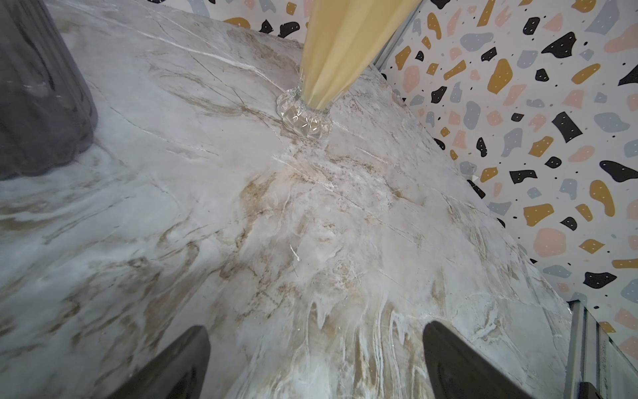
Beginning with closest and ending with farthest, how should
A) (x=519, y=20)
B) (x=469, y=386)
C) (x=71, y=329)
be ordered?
(x=469, y=386) < (x=71, y=329) < (x=519, y=20)

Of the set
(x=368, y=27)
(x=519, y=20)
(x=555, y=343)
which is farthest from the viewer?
(x=519, y=20)

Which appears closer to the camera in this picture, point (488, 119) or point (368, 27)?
point (368, 27)

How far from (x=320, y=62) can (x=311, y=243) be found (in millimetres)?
193

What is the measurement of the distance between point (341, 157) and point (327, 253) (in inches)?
6.04

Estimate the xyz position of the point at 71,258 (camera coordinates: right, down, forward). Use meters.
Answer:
(-0.161, 0.031, 0.148)

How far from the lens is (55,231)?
0.151 m

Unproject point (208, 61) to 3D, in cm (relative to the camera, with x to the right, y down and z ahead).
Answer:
(-14.7, -19.0, 30.9)

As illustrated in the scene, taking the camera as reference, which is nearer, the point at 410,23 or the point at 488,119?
the point at 488,119

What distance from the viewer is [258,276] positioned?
19.6cm

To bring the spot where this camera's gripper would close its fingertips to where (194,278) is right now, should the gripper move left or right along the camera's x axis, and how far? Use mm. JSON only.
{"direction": "left", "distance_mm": 93}

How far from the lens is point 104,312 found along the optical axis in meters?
0.142

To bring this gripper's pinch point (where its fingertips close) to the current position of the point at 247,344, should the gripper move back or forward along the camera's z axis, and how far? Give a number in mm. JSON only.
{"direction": "forward", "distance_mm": 72}

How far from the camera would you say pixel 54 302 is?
0.135 meters

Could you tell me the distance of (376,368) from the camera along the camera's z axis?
202 millimetres

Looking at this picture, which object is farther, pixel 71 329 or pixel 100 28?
pixel 100 28

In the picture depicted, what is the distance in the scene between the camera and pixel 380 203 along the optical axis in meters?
0.322

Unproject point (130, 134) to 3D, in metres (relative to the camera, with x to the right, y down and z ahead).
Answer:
(-0.172, -0.064, 0.208)

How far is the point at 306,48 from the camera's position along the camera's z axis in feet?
0.876

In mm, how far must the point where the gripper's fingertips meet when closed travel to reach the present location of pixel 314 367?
110

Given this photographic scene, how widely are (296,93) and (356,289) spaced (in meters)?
0.243

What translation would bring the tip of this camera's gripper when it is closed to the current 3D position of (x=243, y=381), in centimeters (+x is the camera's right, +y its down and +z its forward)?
(-5.0, 6.3, 6.0)

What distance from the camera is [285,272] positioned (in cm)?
20.8

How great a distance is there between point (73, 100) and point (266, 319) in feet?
0.653

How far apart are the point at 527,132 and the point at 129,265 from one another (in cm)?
68.9

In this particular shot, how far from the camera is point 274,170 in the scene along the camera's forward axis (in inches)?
10.39
